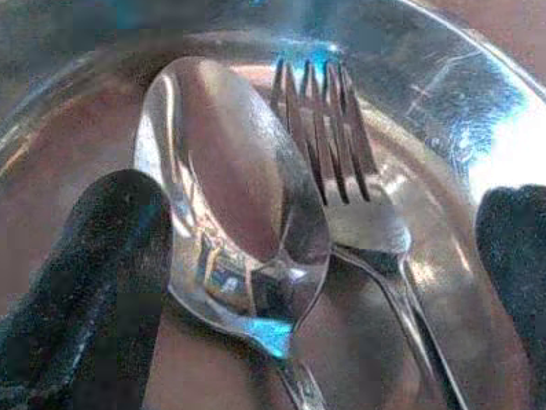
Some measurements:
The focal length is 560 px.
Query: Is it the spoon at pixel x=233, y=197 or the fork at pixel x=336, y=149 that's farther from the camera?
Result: the fork
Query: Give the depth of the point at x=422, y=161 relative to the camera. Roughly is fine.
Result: 155 mm
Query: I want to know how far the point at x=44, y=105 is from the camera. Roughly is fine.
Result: 130 mm
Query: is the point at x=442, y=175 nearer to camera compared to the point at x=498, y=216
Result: no
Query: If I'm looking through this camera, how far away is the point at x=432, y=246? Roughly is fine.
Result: 144 mm
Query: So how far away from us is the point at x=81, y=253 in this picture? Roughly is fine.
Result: 76 mm
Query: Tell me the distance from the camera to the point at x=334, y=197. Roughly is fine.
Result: 138 mm
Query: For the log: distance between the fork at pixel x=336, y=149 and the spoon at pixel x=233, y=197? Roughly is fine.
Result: 38 mm
